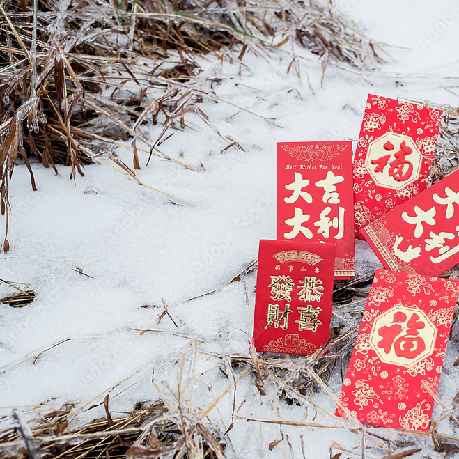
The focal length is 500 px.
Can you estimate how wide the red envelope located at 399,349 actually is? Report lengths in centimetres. 8.7 cm
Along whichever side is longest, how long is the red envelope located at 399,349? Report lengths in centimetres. 14.9 cm
